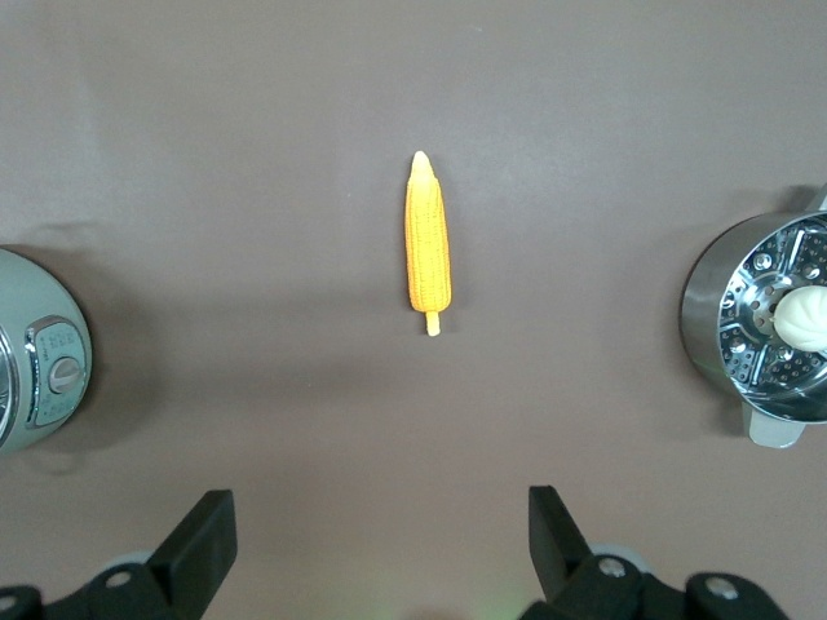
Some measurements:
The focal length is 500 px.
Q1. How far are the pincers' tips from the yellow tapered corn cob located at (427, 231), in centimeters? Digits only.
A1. 41.5

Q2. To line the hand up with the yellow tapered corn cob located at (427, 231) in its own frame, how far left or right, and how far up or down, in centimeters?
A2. right 2.6 and up 10.2

